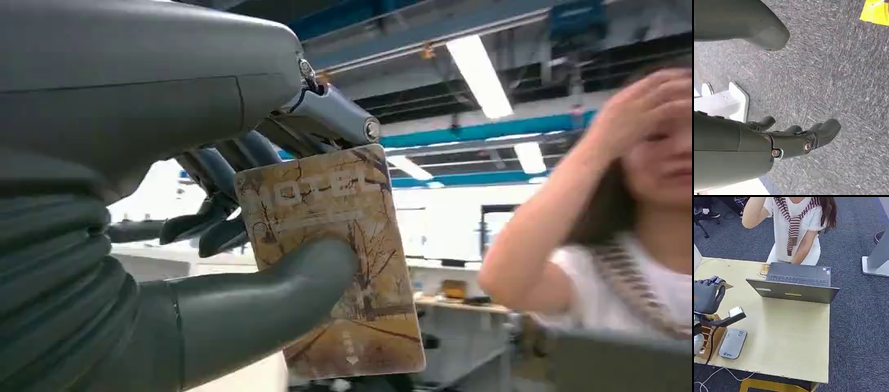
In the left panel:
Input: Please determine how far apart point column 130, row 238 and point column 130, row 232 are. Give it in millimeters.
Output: 14 mm.
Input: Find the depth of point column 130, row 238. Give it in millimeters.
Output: 801 mm.
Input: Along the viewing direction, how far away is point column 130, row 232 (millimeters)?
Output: 805 mm.
